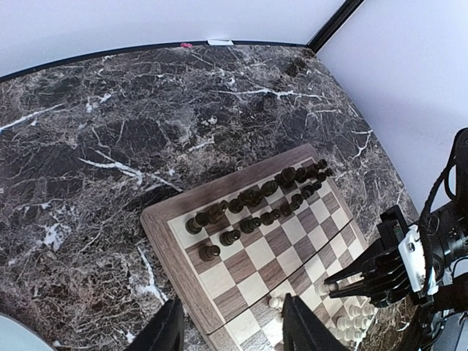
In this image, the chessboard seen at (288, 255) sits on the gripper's right.
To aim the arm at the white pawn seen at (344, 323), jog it 0.150 m to the right and 0.198 m down.
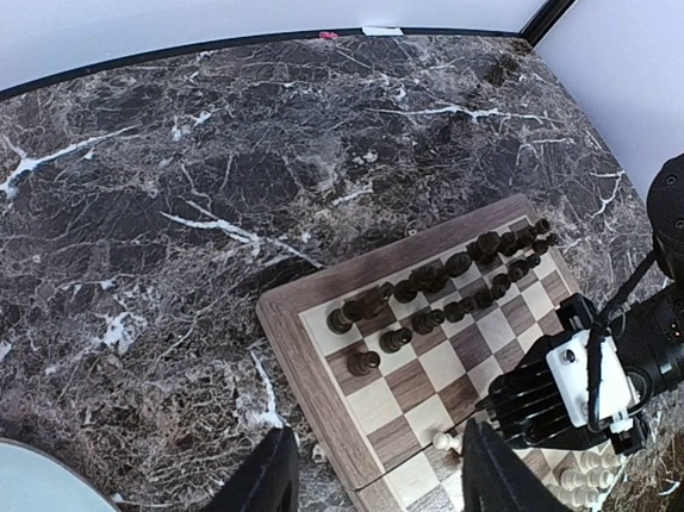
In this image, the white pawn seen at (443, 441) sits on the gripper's right.
